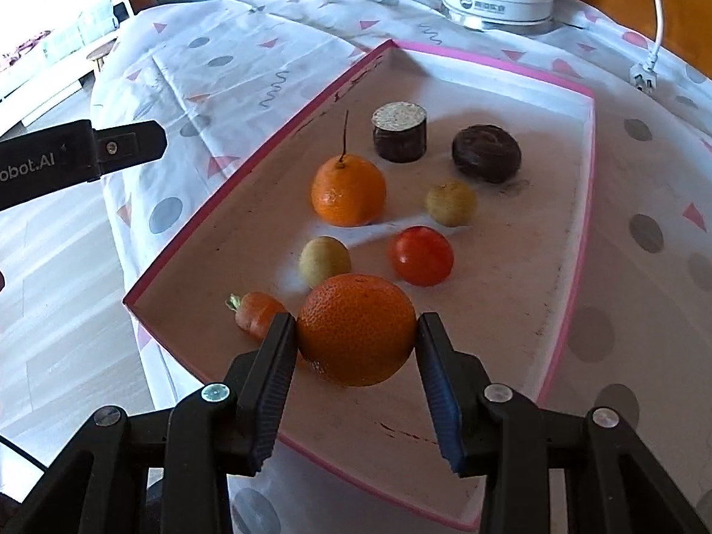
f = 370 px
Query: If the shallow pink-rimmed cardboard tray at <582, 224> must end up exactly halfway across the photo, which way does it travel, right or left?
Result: left
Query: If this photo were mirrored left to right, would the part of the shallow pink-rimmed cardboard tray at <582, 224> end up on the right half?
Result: no
